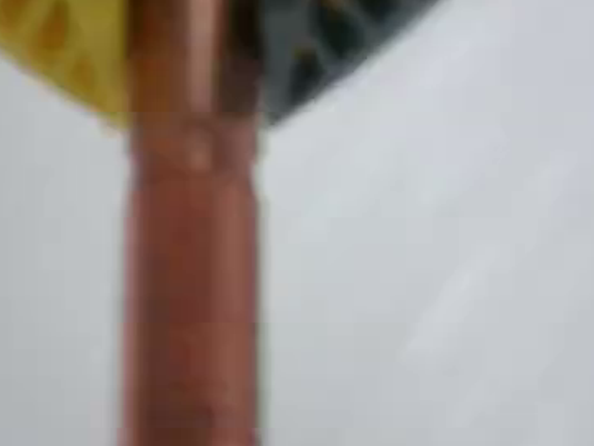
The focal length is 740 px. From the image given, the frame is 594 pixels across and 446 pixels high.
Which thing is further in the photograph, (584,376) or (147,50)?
(584,376)

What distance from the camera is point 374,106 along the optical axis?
0.227 metres

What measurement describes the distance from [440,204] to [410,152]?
0.060 ft

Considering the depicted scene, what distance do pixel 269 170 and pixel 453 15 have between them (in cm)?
6.8

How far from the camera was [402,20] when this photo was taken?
3.18 inches

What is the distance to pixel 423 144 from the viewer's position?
0.747ft

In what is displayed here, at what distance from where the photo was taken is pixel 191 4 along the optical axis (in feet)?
0.289

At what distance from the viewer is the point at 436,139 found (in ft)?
0.745

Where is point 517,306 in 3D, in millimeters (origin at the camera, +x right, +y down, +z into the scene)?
(67, 26, 233)

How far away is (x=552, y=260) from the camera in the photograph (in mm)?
230

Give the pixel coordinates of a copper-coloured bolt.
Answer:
(188, 371)

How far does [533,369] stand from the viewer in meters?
0.236

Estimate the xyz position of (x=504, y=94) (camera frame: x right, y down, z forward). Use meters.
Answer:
(0.059, -0.036, 0.223)

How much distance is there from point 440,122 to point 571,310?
0.069 metres

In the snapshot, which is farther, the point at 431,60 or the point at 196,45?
the point at 431,60

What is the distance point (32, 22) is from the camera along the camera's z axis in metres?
0.083

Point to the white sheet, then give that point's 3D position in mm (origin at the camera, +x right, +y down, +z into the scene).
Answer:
(552,371), at (78, 46, 236)

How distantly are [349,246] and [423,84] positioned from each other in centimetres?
5.2
